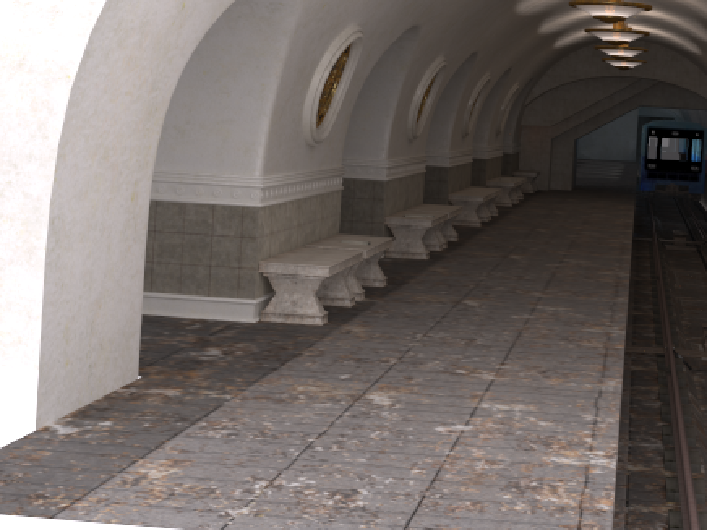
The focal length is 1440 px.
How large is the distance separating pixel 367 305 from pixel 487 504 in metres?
6.87

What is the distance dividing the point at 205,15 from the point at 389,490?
3.79 m

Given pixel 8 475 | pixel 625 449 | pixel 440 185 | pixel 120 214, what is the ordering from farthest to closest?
1. pixel 440 185
2. pixel 625 449
3. pixel 120 214
4. pixel 8 475

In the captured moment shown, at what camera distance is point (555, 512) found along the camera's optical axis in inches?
270

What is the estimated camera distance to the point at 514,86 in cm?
3097

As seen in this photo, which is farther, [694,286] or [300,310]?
[694,286]

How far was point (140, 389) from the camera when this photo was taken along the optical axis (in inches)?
370

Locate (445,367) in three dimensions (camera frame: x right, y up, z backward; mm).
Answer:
(672, -746, -10633)

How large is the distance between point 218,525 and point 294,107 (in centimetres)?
691

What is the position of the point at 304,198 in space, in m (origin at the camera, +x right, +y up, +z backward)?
(-0.47, 0.64, -13.89)

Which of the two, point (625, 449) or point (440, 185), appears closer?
point (625, 449)

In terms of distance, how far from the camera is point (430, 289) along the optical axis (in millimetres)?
15242

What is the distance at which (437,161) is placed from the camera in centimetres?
2407

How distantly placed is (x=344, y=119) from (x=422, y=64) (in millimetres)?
3598

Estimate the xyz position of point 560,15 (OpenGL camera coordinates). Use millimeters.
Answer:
(3668, 4448, -25273)

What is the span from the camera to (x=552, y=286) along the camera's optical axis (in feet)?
52.6

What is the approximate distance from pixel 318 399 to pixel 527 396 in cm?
142

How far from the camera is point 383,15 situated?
569 inches

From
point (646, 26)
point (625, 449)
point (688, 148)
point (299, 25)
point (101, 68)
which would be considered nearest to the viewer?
point (101, 68)

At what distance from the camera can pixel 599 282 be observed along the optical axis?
54.4ft

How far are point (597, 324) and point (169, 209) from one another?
397 centimetres

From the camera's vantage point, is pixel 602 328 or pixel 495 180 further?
pixel 495 180

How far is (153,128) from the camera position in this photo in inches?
371
